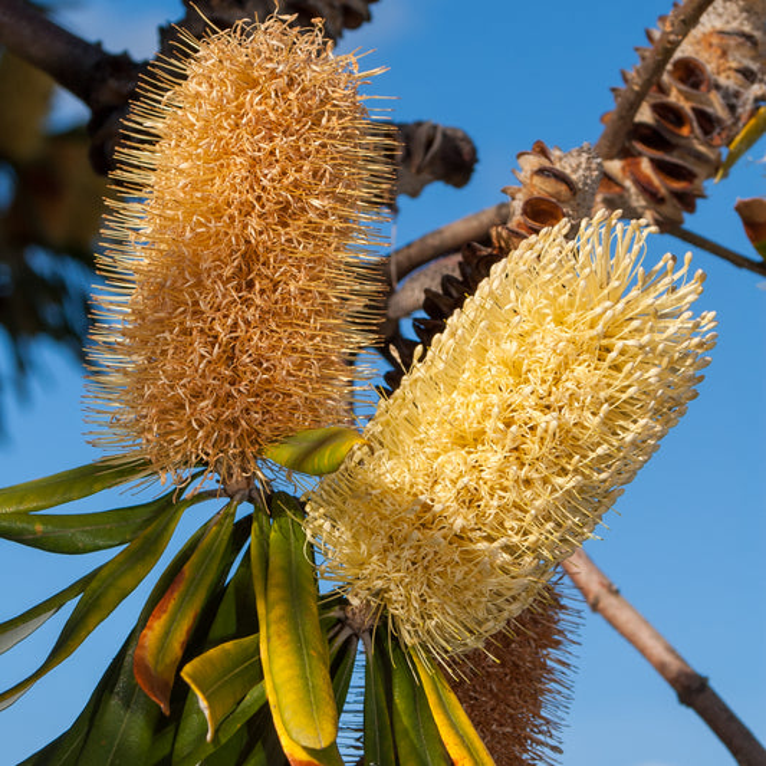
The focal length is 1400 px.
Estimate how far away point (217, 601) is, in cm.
37.5
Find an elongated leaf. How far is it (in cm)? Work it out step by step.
Location: (296, 634)
Edge pixels: (279, 493), (311, 746)
Size in the image = sqrt((311 - 279)**2 + (746 - 493)**2) = 255 px
Real size ~ 6.0 cm
Distance from the camera = focal length * real size / size in the image = 1400 * 6.0 / 255 = 32.9 cm
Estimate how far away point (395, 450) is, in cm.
34.4
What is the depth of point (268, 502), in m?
0.38
